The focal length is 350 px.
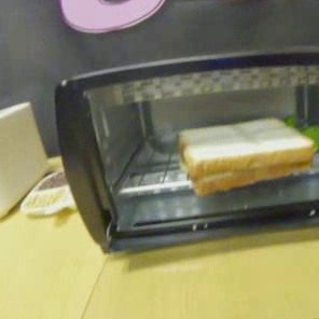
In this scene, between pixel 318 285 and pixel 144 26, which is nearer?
pixel 318 285

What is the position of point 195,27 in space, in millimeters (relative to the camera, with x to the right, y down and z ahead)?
(53, -328, 721)

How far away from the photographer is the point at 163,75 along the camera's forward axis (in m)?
0.29

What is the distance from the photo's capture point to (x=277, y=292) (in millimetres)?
246

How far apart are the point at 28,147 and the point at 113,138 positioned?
1.043ft

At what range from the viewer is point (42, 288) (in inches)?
12.72

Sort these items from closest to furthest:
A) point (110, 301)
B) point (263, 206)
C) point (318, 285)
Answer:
point (318, 285) → point (110, 301) → point (263, 206)

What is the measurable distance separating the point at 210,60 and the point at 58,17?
629 mm

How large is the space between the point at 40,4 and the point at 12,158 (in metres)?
0.46

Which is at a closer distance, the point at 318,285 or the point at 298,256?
the point at 318,285

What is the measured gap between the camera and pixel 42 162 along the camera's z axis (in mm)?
668

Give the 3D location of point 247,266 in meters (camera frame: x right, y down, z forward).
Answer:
(0.074, 0.108, 0.290)

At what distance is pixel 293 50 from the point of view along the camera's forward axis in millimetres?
277

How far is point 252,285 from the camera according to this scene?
10.34 inches

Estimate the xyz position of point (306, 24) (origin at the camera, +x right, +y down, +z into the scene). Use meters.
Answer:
(0.287, -0.356, 0.683)

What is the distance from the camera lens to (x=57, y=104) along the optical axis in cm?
29.9

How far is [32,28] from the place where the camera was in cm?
76.1

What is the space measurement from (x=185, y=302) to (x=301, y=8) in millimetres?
712

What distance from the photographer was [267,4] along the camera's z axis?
0.68 m

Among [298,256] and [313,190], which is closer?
[298,256]

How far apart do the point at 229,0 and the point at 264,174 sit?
0.57 m

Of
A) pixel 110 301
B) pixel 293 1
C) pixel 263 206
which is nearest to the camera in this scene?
pixel 110 301

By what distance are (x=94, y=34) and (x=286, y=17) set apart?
0.42 m
